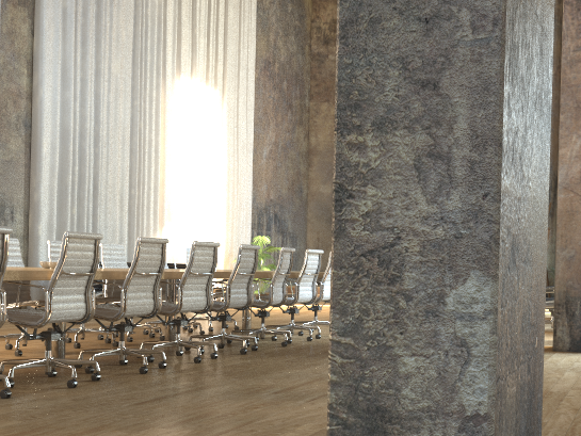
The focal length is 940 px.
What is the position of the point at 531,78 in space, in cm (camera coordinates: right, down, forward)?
(73, -42, 283)

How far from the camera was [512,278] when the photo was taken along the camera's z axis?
2539 millimetres

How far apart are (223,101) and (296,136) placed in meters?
4.70

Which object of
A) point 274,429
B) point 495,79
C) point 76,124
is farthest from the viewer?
point 76,124

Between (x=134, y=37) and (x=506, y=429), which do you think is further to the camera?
(x=134, y=37)

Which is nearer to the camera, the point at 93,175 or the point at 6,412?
the point at 6,412

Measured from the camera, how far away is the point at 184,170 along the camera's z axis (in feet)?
61.2

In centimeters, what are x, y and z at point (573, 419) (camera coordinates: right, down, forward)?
(160, 114, 514)

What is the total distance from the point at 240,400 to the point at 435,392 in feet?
11.6

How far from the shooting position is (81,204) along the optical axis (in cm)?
1540

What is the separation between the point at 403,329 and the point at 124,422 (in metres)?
2.86

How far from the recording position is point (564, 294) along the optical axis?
9.62 m

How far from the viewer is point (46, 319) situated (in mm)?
6154

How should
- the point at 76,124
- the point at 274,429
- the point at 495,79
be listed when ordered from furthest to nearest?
the point at 76,124 > the point at 274,429 > the point at 495,79

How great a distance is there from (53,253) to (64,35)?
6.68m

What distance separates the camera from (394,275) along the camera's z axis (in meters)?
2.41

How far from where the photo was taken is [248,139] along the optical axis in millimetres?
21393

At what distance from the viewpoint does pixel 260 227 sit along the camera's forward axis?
22.5 m

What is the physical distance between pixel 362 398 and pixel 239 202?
18.6m

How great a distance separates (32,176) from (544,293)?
39.9ft

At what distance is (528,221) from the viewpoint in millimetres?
2832

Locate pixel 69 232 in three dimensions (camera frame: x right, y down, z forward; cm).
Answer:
(-142, 10, 622)

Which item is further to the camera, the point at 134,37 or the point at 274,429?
the point at 134,37
